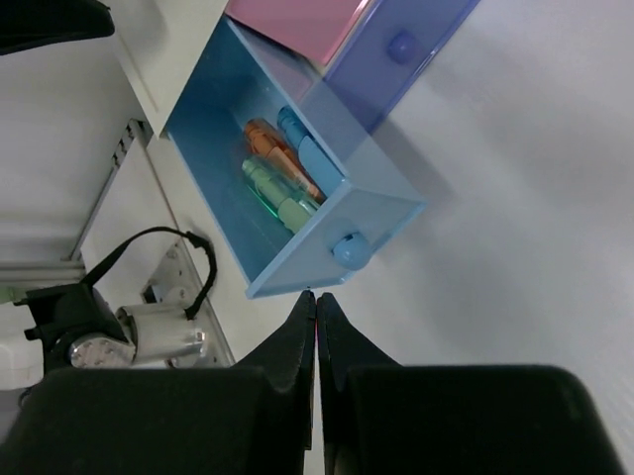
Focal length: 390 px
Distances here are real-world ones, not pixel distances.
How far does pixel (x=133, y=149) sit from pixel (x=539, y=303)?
23 in
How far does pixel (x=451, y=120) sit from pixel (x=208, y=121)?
7 in
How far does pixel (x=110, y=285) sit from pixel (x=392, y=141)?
21 in
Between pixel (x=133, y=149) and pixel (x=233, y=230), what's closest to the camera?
pixel (x=233, y=230)
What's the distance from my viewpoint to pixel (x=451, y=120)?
11 in
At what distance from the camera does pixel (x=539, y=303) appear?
9 in
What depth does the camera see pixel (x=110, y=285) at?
25 in
